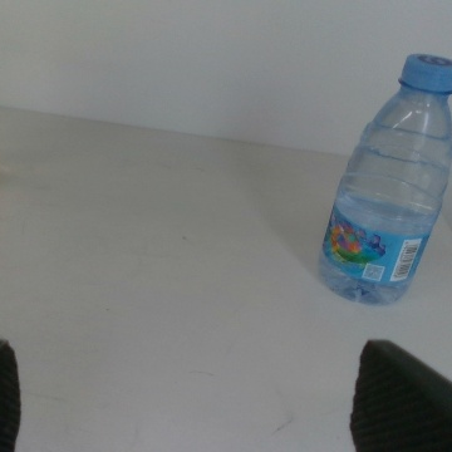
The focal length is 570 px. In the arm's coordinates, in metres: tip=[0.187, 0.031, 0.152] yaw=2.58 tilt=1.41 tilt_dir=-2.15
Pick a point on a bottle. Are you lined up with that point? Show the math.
Bottle: at (393, 182)
Going straight down, the gripper lands: below the picture
Offset right in the picture ≈ 0.144 m
Offset up in the picture ≈ 0.237 m
Picture right, in the arm's axes = (cos(yaw), sin(yaw)) = (cos(2.58), sin(2.58)) = (-0.846, 0.533)
Picture up, in the arm's axes = (-sin(yaw), cos(yaw)) = (-0.533, -0.846)
Move = offset right × picture right + offset up × picture up = 0.144 × (-0.846, 0.533) + 0.237 × (-0.533, -0.846) = (-0.248, -0.124) m
Target = tip + move = (0.187, 0.031) + (-0.248, -0.124) = (-0.061, -0.093) m
Length of the move = √((-0.248)² + (-0.124)²) = 0.277 m
Lined up (within 0.02 m)? 0.277 ≥ 0.02, so no
